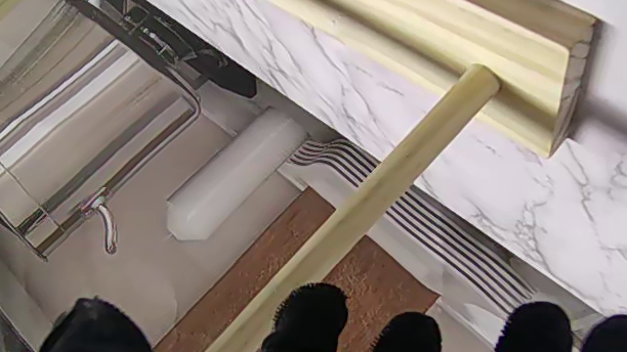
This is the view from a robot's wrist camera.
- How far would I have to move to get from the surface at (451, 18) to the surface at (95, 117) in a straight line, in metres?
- Measured in 3D, the distance from the surface at (451, 18) to the surface at (95, 117) is 0.512 metres.
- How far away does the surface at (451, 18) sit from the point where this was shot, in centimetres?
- The surface at (451, 18) has a depth from the camera of 22.7 centimetres.
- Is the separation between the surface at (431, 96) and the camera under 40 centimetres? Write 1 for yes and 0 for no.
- 1
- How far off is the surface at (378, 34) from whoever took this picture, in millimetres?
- From the lens, the surface at (378, 34) is about 279 millimetres away.
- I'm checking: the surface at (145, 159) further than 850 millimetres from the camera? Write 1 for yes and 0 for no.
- 0
